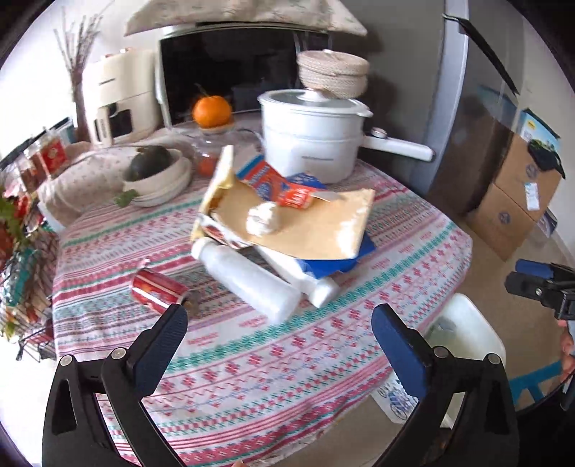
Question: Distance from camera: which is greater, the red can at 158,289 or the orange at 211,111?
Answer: The farther one is the orange.

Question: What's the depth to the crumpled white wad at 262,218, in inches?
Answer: Close to 10.0 inches.

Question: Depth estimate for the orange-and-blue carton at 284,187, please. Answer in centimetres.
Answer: Looks like 32.0 centimetres.

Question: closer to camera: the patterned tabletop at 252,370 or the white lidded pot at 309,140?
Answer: Looks like the patterned tabletop.

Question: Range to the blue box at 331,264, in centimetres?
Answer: Close to 24.3 centimetres.

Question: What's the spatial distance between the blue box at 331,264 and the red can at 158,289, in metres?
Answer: Just about 0.205 metres.

